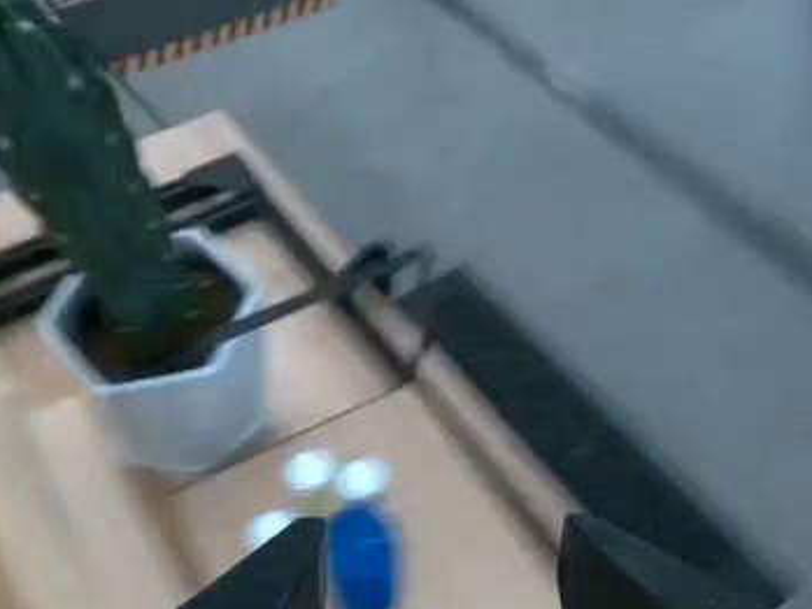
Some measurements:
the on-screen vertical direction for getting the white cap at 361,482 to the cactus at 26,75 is up
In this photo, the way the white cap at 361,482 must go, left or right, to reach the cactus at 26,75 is left.
